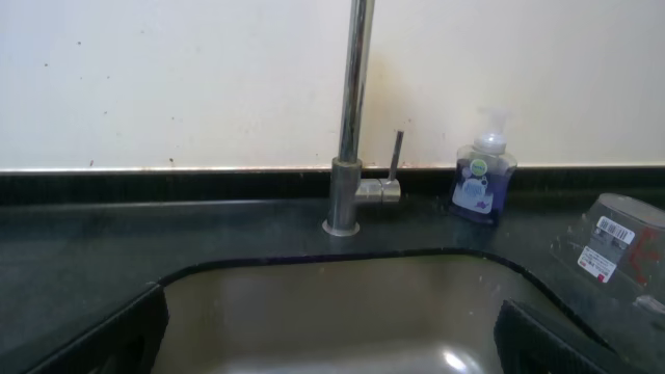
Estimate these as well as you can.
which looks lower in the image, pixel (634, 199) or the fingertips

the fingertips

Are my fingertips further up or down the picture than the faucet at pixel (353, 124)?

down

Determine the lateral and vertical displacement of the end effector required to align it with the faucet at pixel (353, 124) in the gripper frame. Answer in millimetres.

20 mm right and 47 mm down

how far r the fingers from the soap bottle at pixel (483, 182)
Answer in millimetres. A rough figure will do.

436 mm

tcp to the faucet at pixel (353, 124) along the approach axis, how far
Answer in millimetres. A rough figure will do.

316 mm

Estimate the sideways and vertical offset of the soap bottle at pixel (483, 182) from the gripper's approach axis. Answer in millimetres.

207 mm right and 143 mm down

